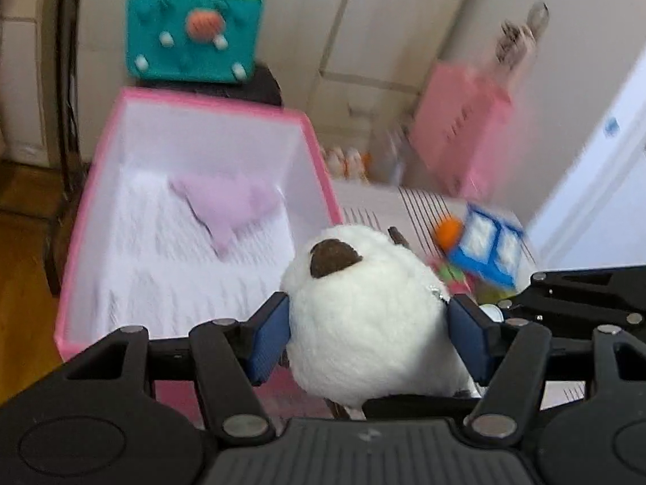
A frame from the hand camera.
**Question:** Would an on-camera flash light the orange ball less strongly than the white plush toy?
**Answer:** Yes.

**Question:** If the robot exchanged the positions of the white plush toy and the blue packet located at (488, 247), would the blue packet located at (488, 247) appear on the left or right of the white plush toy?
**Answer:** Left.

**Question:** Project the centers of the white plush toy and the blue packet located at (488, 247) onto the image's horizontal axis. Which end of the resulting interval, right or left, comes from the white plush toy?
**Answer:** Left.

**Question:** If the camera moved only as far as the blue packet located at (488, 247) is away, would it still fall short of the white plush toy?
**Answer:** No.

